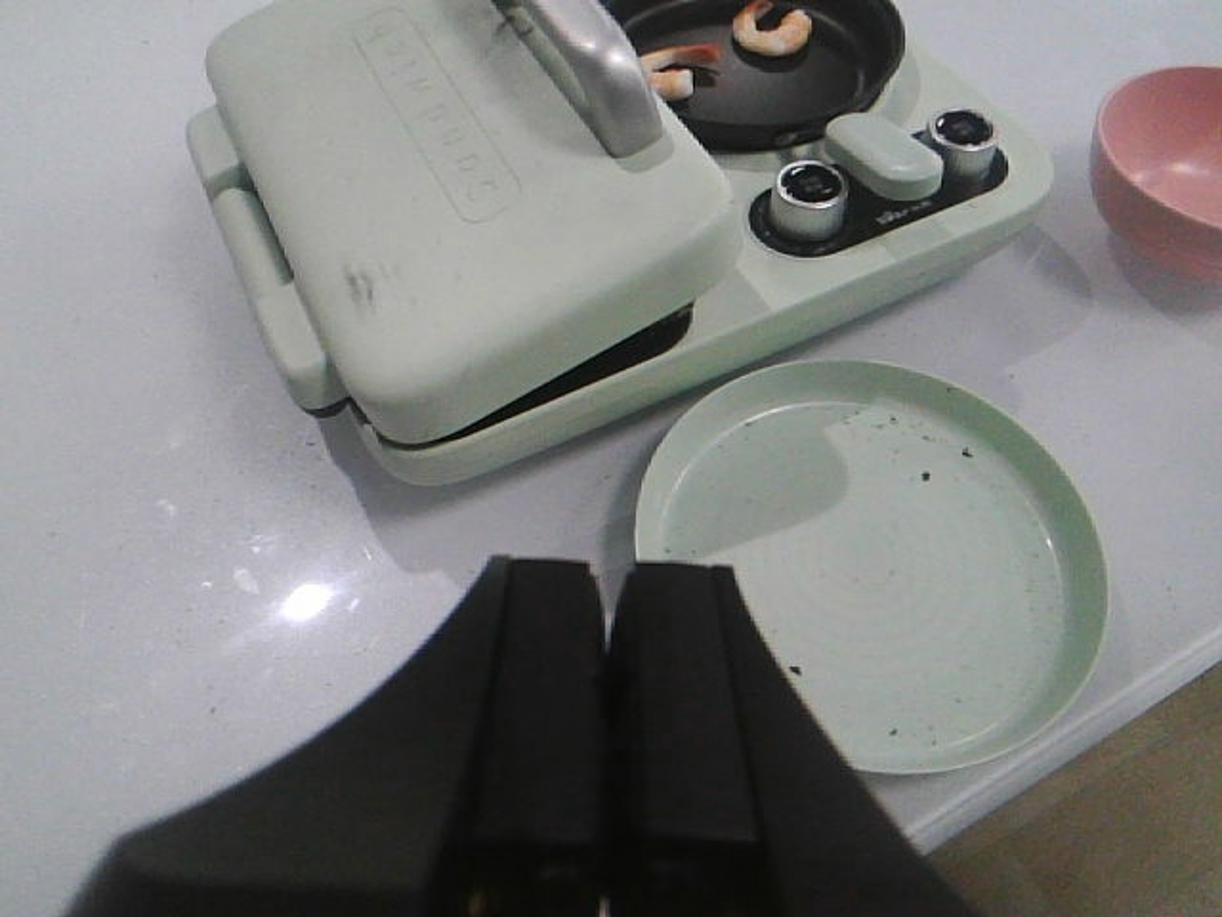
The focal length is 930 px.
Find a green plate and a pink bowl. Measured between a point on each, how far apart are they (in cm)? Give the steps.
Green plate: at (909, 545), depth ≈ 39.2 cm
Pink bowl: at (1156, 151), depth ≈ 49.7 cm
Gap across the image ≈ 25.2 cm
Depth gap = 49.7 - 39.2 = 10.5 cm
Total distance = √(gap across the image² + depth gap²) = √(25.2² + 10.5²) = 27.3 cm
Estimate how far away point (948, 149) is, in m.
0.43
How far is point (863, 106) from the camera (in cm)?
46.9
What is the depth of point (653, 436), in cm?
43.3
